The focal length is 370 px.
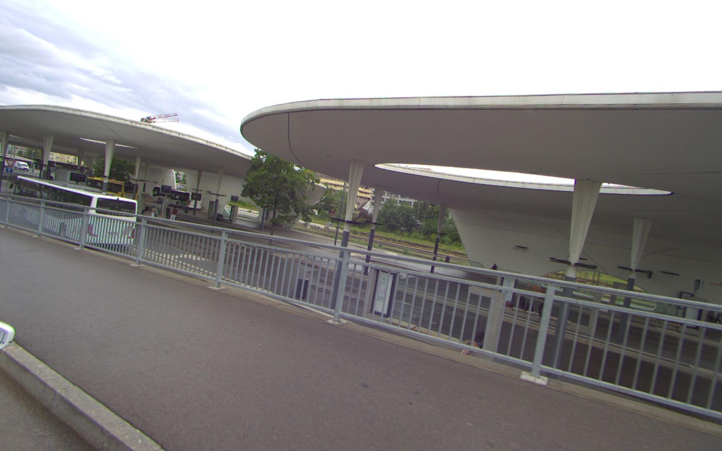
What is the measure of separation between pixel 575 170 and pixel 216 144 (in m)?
24.5

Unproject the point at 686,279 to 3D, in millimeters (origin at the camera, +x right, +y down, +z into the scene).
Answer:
(30228, 3979, 34588)

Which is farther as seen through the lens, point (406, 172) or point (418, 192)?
point (418, 192)

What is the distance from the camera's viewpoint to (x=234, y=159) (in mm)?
30964

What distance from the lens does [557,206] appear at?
863 inches

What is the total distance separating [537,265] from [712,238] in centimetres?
1737

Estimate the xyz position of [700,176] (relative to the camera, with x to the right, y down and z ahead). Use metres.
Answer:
(8.59, -1.46, 9.43)

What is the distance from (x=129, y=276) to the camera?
6.50 meters

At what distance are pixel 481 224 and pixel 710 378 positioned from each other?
28.6 metres

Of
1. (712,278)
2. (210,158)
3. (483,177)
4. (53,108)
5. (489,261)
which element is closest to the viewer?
(483,177)

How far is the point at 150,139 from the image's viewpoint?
25.5 m

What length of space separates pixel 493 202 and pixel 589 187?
43.1 feet

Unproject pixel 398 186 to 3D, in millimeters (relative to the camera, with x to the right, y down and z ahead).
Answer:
(2488, -3310, 25835)

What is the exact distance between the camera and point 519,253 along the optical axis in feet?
138

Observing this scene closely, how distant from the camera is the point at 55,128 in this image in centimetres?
2740

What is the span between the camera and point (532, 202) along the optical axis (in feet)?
73.4

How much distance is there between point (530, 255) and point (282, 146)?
3337cm

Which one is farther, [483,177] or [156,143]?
[156,143]

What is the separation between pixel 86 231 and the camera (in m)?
8.84

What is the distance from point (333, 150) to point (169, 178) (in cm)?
7362

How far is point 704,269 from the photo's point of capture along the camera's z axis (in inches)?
1335

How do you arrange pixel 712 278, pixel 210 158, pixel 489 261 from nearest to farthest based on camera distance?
pixel 210 158 < pixel 712 278 < pixel 489 261

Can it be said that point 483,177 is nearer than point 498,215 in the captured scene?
Yes
